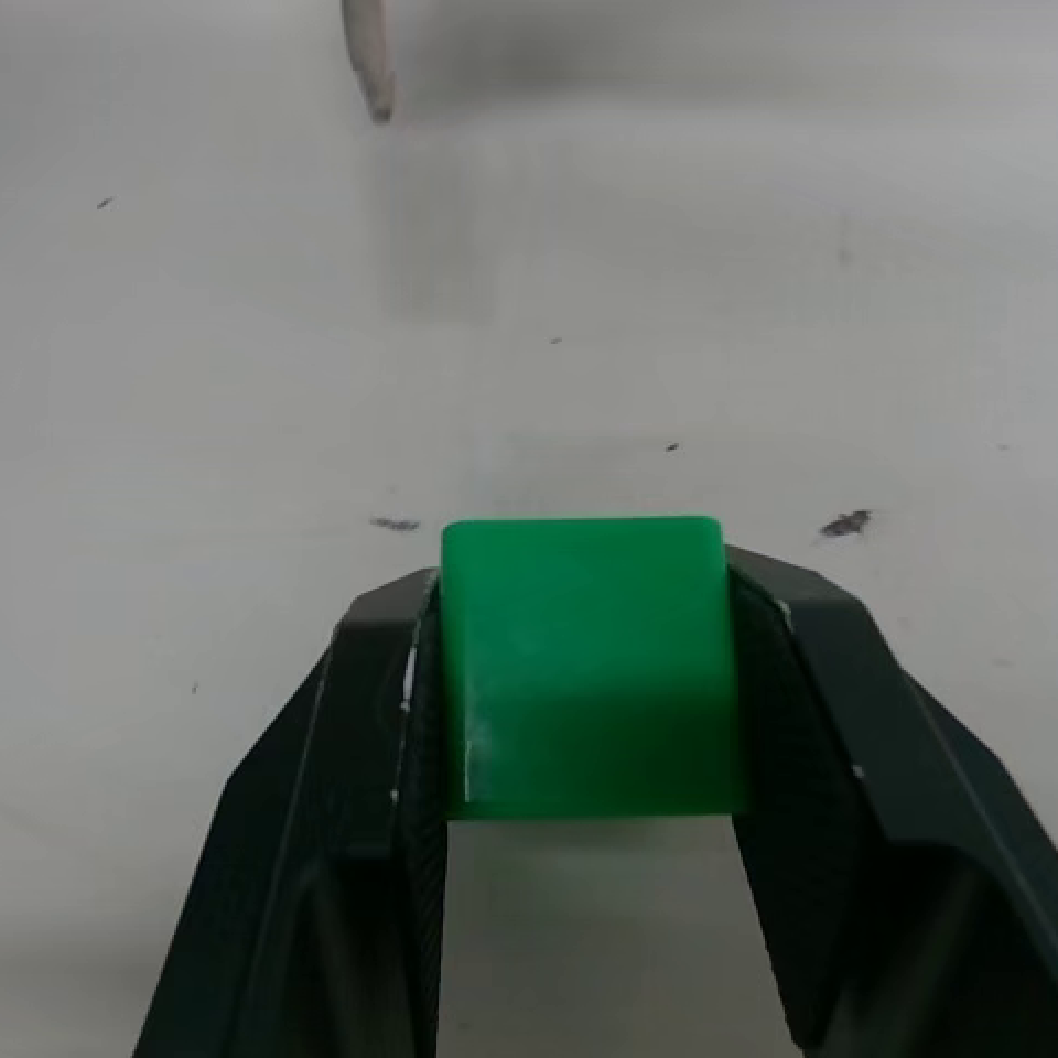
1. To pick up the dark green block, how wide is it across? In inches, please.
Approximately 1.0 inches.
